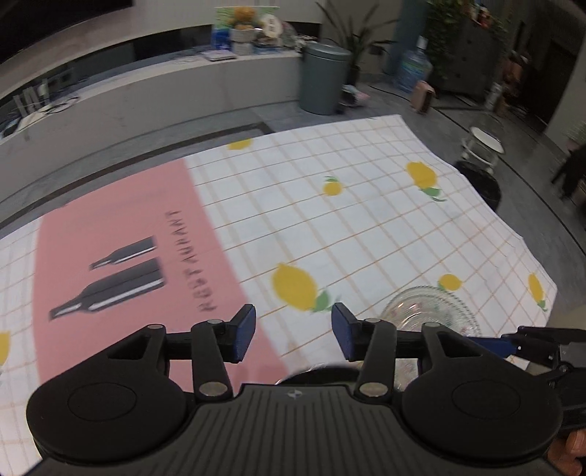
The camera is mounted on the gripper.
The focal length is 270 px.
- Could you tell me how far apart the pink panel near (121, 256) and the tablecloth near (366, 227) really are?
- Approx. 34 cm
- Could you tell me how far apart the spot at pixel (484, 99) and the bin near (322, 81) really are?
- Approx. 278 cm
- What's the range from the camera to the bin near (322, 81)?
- Approx. 130 cm
